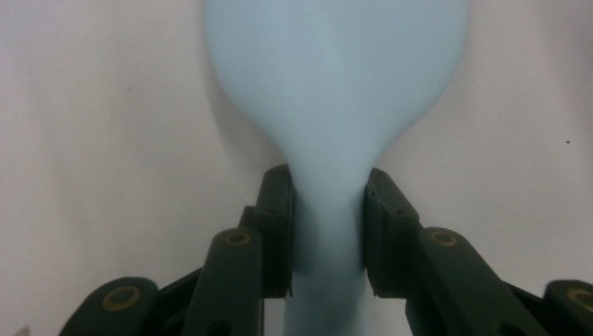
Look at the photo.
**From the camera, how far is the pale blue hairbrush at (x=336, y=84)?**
roughly 7.9 cm

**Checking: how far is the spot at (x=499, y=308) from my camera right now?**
roughly 4.7 cm

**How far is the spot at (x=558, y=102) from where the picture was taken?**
roughly 12.5 cm

